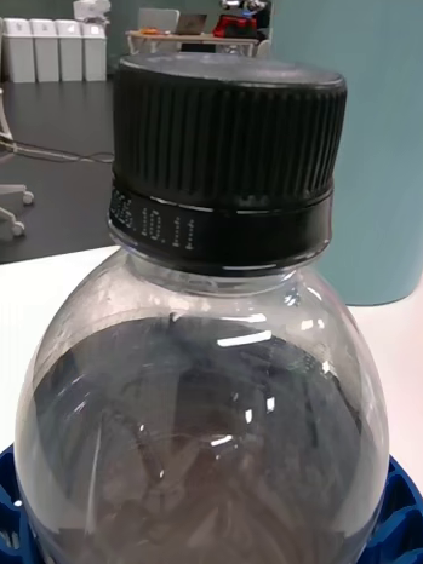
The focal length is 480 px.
Input: Less than 60 cm from the camera: is that where the spot at pixel (396,423) is?
Output: Yep.
Input: What is the direct line distance between the spot at pixel (79,16) and the spot at pixel (396,423)? (Unit: cm) Just the number.
Output: 657
Input: Seen from the camera, which is farther off, the spot at pixel (5,11) or the spot at pixel (6,311)?
Output: spot at pixel (5,11)
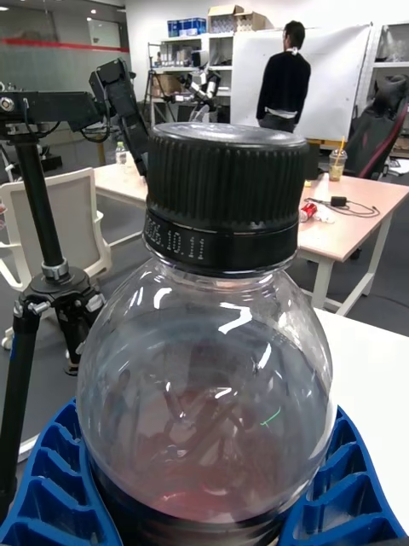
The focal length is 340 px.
Input: Less than 730 cm from the camera: is that where the spot at pixel (316,37) is?
Output: Yep.
Input: What is the direct line distance between the spot at pixel (310,211) and the spot at pixel (383,278)? (Unit: cm) Just the number.
Output: 136
Input: Seen from the camera, which is farther off, the spot at pixel (310,211) or the spot at pixel (389,15)?
Output: spot at pixel (389,15)
